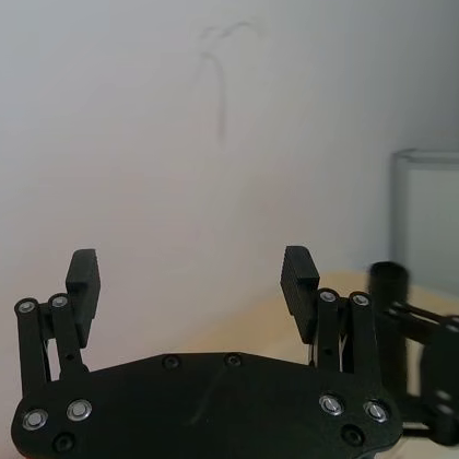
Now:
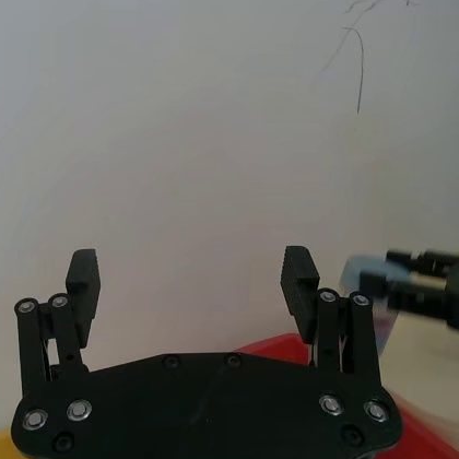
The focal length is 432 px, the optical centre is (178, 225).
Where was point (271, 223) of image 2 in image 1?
[145, 258]
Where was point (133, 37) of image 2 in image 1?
out of view
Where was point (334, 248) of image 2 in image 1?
[214, 279]
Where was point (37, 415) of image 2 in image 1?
on the gripper
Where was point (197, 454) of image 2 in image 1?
on the gripper
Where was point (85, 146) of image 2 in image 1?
out of view
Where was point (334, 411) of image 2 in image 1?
on the gripper
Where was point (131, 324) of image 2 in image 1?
out of view
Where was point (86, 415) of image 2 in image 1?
on the gripper
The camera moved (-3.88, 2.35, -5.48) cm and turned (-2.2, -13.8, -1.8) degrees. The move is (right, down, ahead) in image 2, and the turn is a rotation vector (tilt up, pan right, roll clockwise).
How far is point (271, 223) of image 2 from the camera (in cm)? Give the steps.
Same point in image 1: (145, 258)
Lens distortion: small
Corrected for the turn = (145, 258) rotated by (2.2, 13.8, 1.8) degrees = (249, 242)
Shift in x = 249 − 271 = -22 px
Pixels from centre = 249 − 178 = 71 px
Depth = (focal length × move right − pixels from centre × move ahead) / shift = (432 × (-3.88) − 71 × (-5.48)) / (-22) = (-1676.16 − (-389.08)) / (-22) = -1287.08 / (-22) = 58.5 cm
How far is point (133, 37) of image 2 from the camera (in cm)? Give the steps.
Same point in image 1: out of view, so can't triangulate
Depth ≈ 43.2 cm
